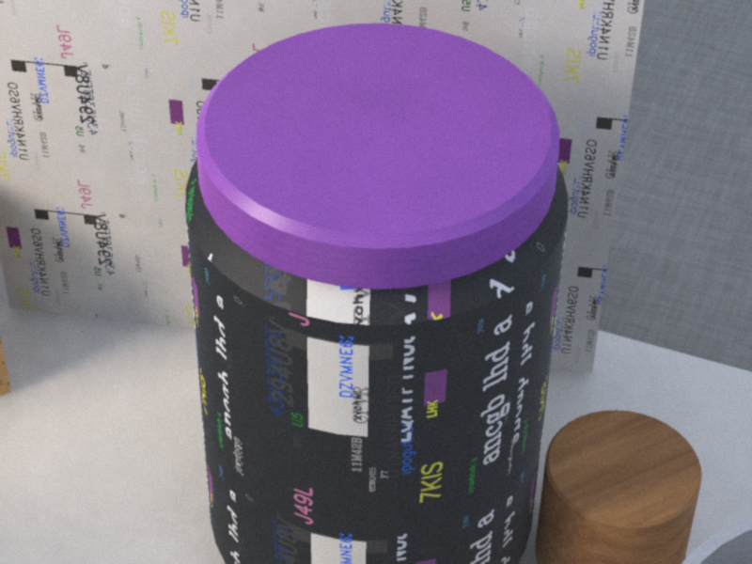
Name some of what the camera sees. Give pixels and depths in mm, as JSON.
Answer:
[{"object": "jar", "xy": [374, 298], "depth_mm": 356}]

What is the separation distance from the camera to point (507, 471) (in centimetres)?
40.7

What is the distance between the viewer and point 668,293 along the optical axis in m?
0.531

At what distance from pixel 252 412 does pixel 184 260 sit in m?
0.118

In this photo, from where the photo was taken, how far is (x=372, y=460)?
1.259 feet

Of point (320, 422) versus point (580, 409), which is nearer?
point (320, 422)

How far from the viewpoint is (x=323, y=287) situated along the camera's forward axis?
357 mm

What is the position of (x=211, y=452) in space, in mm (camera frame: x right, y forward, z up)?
(-40, 422, -42)

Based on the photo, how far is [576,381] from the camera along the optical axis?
0.503 metres

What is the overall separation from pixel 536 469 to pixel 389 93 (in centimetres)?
10.9

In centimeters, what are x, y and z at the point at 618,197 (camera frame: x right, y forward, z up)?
(8.0, 56.5, 2.8)

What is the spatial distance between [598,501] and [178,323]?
0.500 feet

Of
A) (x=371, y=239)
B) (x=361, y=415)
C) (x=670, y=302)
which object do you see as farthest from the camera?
(x=670, y=302)

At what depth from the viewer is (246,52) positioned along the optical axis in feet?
1.458

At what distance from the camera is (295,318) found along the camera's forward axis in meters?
0.359

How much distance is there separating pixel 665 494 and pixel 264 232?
13.4cm

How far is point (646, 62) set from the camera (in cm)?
62.1

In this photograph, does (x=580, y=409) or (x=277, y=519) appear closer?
(x=277, y=519)
